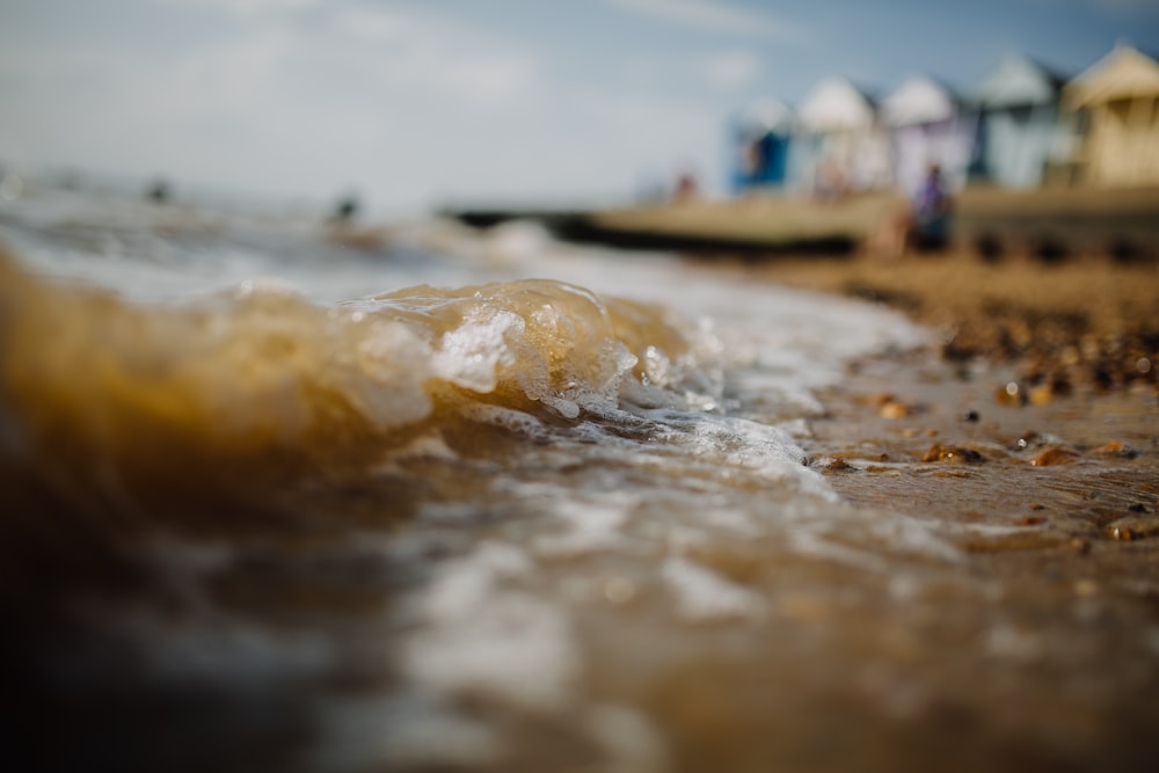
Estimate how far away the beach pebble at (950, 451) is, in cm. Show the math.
Edges: (922, 457), (985, 458)
Actual span: about 24.3 cm
Span in pixels = sqrt((985 - 922)^2 + (458 - 457)^2) = 63 px
Focal length: about 720 px
Depth = focal length * actual span / span in pixels = 720 * 24.3 / 63 = 277.7 cm
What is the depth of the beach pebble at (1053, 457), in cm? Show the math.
Edges: (1030, 459), (1077, 454)
Actual span: about 18.4 cm
Span in pixels = sqrt((1077 - 1030)^2 + (459 - 454)^2) = 47 px
Depth = focal length * actual span / span in pixels = 720 * 18.4 / 47 = 281.9 cm
